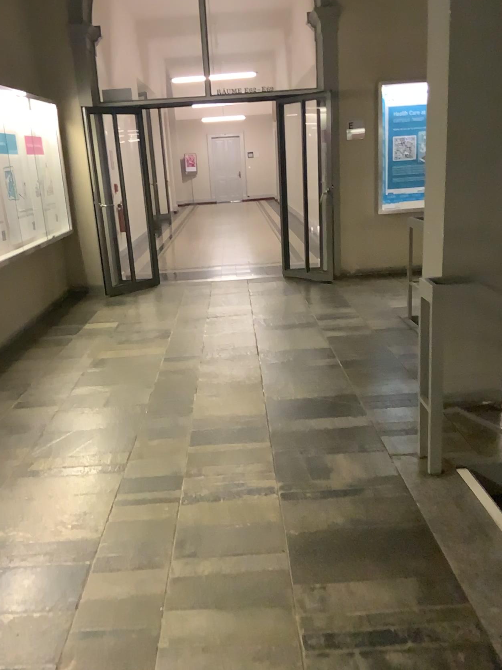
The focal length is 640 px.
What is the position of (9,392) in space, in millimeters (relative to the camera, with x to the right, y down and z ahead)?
(-1658, 391, 4344)

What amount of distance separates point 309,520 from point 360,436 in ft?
2.90

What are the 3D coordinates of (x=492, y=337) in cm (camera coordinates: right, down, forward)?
(138, 2, 367)

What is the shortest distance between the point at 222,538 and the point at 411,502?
837 mm

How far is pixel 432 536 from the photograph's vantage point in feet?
8.20

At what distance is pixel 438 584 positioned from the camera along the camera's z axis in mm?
2230

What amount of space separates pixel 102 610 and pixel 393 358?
3.01 metres

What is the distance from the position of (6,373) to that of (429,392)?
125 inches

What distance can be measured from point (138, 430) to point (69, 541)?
3.60 ft

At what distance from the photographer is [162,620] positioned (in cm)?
212

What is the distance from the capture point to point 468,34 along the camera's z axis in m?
3.25

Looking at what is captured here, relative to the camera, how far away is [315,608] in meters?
2.14

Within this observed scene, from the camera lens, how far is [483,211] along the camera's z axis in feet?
11.4

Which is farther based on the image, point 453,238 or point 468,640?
point 453,238

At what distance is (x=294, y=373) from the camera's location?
14.5ft

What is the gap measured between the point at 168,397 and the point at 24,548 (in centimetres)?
166

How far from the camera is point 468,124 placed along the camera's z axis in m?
3.38

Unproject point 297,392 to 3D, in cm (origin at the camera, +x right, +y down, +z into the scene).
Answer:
(30, 37, 409)

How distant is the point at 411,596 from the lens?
2177mm
